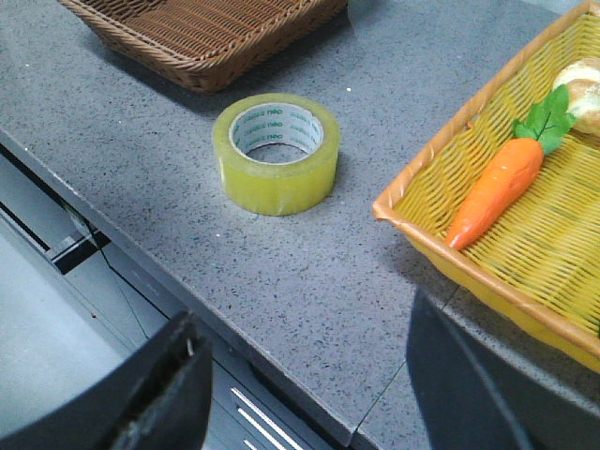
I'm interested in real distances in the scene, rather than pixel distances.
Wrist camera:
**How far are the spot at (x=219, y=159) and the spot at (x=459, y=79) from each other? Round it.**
Roughly 12in

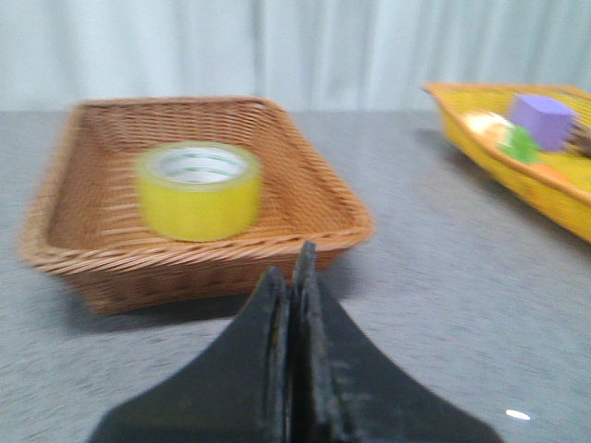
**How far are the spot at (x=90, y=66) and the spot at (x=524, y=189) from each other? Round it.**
Roughly 24in

